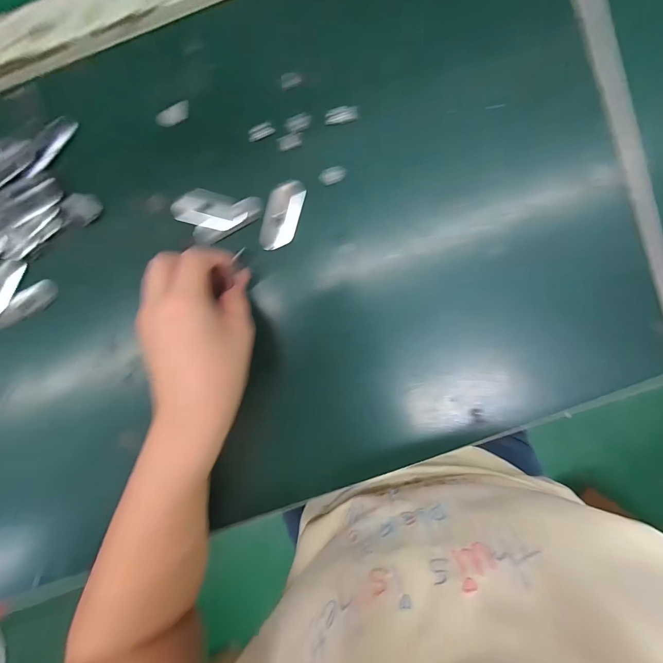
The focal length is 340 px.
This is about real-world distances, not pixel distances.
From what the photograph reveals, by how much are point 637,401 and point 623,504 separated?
1.124 feet

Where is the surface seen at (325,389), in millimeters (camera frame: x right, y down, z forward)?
(-9, 92, 530)

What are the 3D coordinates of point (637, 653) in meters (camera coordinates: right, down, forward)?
(0.139, 0.147, 0.153)

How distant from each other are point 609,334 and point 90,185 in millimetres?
527

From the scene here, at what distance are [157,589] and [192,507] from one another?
5.6 cm

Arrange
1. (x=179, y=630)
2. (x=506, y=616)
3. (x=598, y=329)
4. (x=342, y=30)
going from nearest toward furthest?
(x=506, y=616) < (x=179, y=630) < (x=342, y=30) < (x=598, y=329)

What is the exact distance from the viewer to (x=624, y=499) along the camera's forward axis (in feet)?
3.49

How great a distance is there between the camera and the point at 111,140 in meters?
0.27

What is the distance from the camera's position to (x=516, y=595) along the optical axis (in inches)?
7.64

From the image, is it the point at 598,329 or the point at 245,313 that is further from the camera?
the point at 598,329

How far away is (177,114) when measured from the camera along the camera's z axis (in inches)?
10.40

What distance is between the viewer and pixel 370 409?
0.54 meters

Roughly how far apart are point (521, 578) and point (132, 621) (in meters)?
0.26

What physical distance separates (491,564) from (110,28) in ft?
1.53

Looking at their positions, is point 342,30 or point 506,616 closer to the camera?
point 506,616

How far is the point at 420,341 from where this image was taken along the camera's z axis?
51.8 cm

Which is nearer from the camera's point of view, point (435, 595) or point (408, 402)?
point (435, 595)

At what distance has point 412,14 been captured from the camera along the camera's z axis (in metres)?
0.30

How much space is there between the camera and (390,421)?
53.5 cm

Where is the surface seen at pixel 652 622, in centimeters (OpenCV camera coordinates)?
(15.3, 13.9, 16.1)

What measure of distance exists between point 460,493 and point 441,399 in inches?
10.24

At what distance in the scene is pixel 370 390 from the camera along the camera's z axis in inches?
21.16

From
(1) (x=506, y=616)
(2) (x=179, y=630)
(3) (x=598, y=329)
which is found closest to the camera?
(1) (x=506, y=616)
